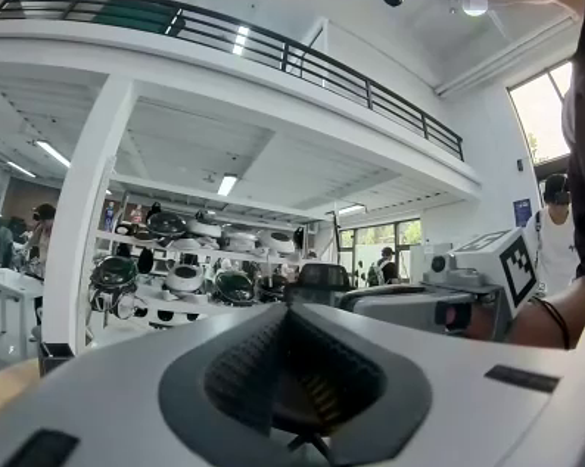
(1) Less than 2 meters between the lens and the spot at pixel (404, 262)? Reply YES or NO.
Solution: NO
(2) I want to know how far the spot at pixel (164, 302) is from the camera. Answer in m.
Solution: 1.45
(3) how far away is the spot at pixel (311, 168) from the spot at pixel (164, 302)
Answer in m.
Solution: 2.68
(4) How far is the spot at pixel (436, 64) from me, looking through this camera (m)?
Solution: 3.59
